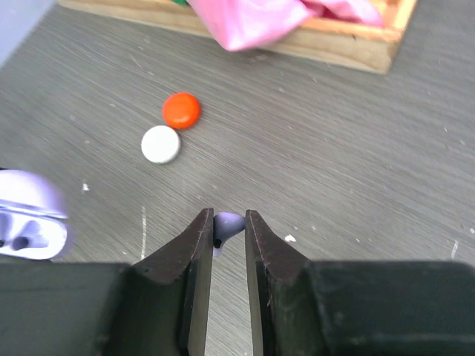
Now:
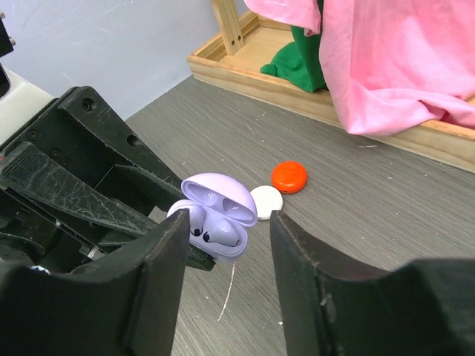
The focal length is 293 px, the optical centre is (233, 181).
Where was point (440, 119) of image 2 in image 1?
[320, 14]
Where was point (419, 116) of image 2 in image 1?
[297, 16]
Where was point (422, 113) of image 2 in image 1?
[299, 12]
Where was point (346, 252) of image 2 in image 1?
[246, 177]
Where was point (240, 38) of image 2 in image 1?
out of view
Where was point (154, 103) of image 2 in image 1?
[19, 48]
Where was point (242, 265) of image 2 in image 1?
[151, 213]
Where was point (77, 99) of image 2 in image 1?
moved
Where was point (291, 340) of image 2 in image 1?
on the gripper
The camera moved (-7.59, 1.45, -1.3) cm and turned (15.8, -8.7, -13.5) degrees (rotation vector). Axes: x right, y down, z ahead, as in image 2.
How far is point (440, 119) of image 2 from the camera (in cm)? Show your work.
Same point in image 1: (320, 14)
Lens distortion: small
Without the rotation = (320, 14) rotated by (-15.8, 8.7, 13.5) degrees = (386, 129)
Disparity in x = 386 - 440 = -54 px
Pixels from centre = 386 - 233 = 153 px
Depth = (focal length * move right - pixels from centre * move ahead) / disparity = (293 * (-7.59) - 153 * (-1.3)) / (-54) = (-2223.87 - (-198.9)) / (-54) = -2024.97 / (-54) = 37.5 cm
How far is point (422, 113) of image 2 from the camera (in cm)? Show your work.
Same point in image 1: (299, 12)
Lens distortion: small
Without the rotation = (299, 12) rotated by (-15.8, 8.7, 13.5) degrees = (365, 124)
Disparity in x = 365 - 422 = -57 px
Pixels from centre = 365 - 233 = 132 px
Depth = (focal length * move right - pixels from centre * move ahead) / disparity = (293 * (-7.59) - 132 * (-1.3)) / (-57) = (-2223.87 - (-171.6)) / (-57) = -2052.27 / (-57) = 36.0 cm
